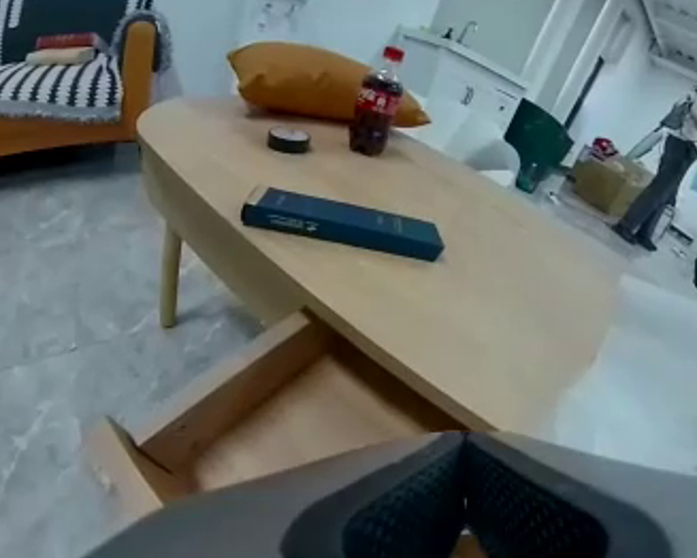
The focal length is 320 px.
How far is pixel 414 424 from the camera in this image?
264 mm

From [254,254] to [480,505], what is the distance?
23.1 centimetres

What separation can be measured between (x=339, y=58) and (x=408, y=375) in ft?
1.85

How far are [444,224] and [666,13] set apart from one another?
207.51 inches

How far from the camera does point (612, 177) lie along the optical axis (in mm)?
2464

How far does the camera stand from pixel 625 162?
8.196 ft

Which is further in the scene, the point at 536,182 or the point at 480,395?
the point at 536,182

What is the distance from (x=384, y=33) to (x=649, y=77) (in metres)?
4.60

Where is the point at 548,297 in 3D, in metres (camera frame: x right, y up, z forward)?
(0.197, -0.019, 0.277)

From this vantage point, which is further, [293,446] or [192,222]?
[192,222]

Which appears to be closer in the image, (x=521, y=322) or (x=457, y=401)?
(x=457, y=401)

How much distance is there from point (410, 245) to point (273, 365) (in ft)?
0.48

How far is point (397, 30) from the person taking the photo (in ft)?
5.78

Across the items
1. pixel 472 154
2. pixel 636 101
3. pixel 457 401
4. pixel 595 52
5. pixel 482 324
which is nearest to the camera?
pixel 457 401

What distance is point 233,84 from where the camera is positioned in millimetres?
1384

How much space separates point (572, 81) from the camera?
115.14 inches

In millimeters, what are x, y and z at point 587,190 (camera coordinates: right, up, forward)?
(2524, 1011, 2771)

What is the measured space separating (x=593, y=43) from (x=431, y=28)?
8.600ft

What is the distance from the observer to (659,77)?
2.81m

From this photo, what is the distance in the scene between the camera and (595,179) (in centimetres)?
266.0

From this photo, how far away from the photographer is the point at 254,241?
0.846 feet

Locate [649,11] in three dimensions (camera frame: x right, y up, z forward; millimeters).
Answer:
(3436, 3574, 2151)

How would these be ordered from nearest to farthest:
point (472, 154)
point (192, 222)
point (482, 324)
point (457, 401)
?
point (457, 401) < point (482, 324) < point (192, 222) < point (472, 154)
